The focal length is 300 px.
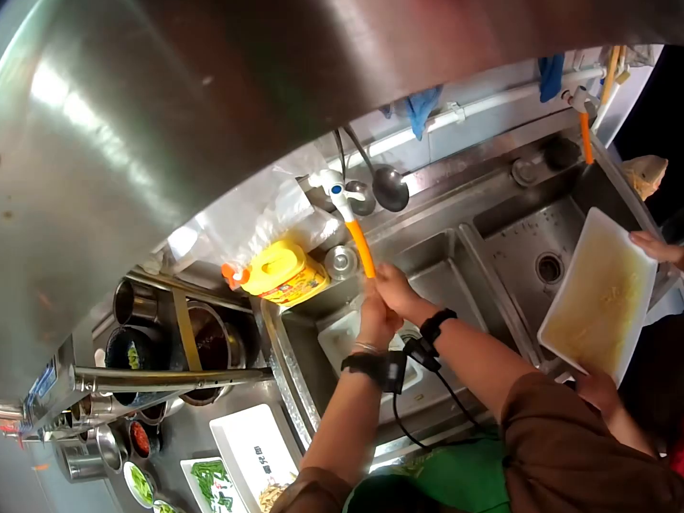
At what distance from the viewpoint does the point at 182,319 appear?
1.701ft

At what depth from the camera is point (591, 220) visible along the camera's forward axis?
0.463 m

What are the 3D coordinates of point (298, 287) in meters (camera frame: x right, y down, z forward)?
(-0.098, 0.068, 0.652)

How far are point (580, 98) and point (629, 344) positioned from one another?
522 millimetres

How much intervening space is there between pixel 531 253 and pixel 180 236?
0.974m

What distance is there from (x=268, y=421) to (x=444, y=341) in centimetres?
52.6

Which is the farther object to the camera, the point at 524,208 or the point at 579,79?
the point at 524,208

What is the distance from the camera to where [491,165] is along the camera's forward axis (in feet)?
2.161

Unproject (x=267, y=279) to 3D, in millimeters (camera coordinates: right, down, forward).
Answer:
(-156, 48, 598)

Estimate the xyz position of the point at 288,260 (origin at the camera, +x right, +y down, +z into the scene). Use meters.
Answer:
(-0.106, 0.008, 0.575)

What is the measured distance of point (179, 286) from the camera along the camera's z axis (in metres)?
0.557

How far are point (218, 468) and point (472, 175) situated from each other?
45.93 inches

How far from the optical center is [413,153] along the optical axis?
1.936 ft

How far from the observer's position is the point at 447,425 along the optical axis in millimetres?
595

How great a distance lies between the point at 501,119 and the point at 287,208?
545mm

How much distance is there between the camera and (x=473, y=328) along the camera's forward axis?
0.413 meters

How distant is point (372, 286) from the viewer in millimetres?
546

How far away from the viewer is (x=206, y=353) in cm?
82.2

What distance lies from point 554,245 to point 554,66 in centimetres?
61.8
